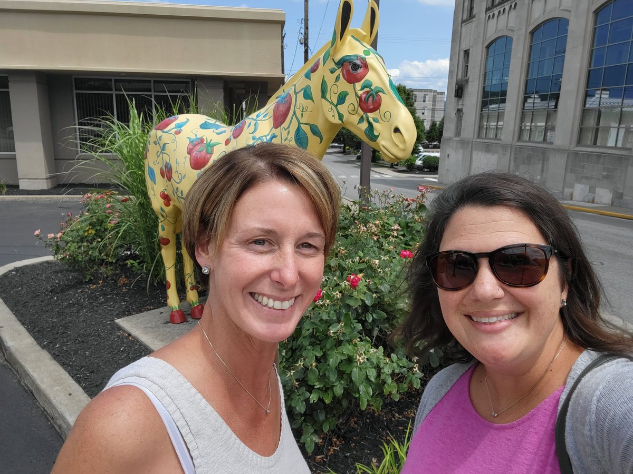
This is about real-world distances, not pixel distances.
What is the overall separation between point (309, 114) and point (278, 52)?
37.4 ft

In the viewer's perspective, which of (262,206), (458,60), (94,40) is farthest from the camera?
(458,60)

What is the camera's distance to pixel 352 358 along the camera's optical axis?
2.52 meters

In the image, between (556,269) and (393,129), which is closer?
(556,269)

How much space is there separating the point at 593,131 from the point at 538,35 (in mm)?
5117

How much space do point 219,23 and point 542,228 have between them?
45.0 ft

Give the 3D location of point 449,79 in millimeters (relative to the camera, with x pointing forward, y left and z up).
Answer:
(24906, -7210, 8552)

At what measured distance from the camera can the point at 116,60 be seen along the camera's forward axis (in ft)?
43.7

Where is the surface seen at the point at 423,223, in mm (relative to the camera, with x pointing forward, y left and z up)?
(4285, -995, 130)

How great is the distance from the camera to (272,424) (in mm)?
1457

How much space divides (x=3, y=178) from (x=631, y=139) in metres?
20.2

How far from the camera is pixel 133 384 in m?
1.04

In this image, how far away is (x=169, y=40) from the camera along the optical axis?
43.5 feet

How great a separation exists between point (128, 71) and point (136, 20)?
1432 millimetres

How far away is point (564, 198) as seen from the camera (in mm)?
17453

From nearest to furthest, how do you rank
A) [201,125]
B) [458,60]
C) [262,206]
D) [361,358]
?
[262,206] < [361,358] < [201,125] < [458,60]

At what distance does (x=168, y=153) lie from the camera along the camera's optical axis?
3850mm

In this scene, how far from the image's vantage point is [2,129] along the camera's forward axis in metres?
14.9

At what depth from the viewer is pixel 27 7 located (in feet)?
41.6

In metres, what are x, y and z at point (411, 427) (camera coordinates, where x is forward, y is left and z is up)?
(2.79, -0.57, -1.16)

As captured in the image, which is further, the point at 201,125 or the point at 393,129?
the point at 201,125

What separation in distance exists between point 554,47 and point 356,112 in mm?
18455

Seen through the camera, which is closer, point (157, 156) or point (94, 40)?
point (157, 156)
